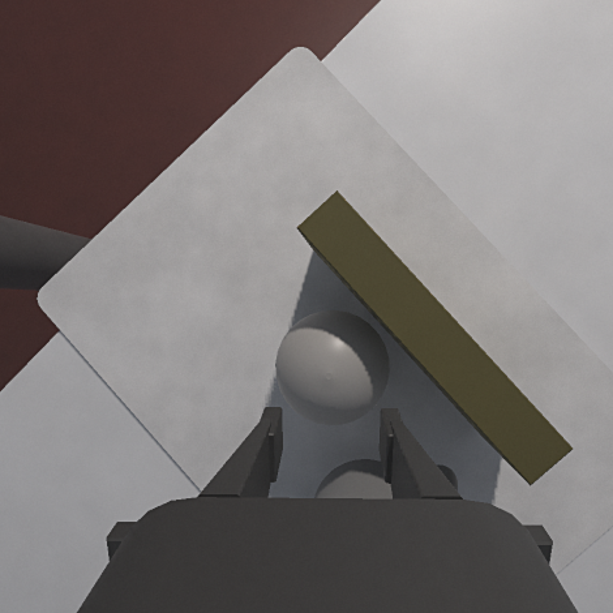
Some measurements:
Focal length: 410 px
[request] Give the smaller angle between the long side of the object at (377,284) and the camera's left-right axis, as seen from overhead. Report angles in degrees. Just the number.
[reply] 48
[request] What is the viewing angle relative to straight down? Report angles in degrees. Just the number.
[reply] 7
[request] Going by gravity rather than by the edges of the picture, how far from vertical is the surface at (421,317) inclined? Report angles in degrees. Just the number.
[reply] 90
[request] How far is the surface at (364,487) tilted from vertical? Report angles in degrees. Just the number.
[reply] 1
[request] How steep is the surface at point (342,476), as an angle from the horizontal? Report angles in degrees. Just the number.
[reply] 89
